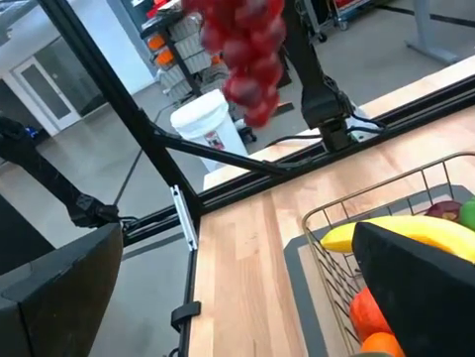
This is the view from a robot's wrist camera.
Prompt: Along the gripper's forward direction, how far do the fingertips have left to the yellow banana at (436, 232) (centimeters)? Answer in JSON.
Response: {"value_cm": 19.2}

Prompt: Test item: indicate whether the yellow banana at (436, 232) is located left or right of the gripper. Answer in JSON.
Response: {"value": "right"}

